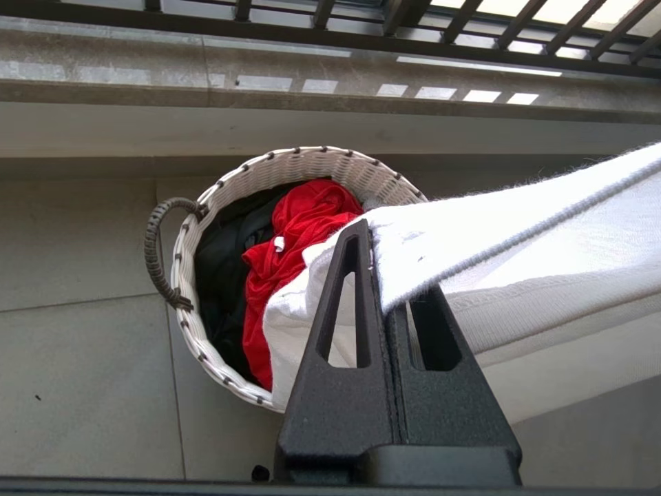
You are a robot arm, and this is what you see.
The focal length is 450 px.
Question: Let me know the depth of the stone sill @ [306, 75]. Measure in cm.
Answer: 88.2 centimeters

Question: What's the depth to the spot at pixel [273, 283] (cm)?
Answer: 61.7 centimeters

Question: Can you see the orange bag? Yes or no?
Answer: No

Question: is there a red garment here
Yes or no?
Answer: Yes

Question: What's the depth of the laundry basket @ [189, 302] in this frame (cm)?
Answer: 57.4 centimeters

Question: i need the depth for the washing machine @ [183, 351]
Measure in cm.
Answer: This image doesn't seem to have a washing machine in it.

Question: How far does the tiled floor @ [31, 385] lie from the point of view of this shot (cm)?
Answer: 80.4 centimeters

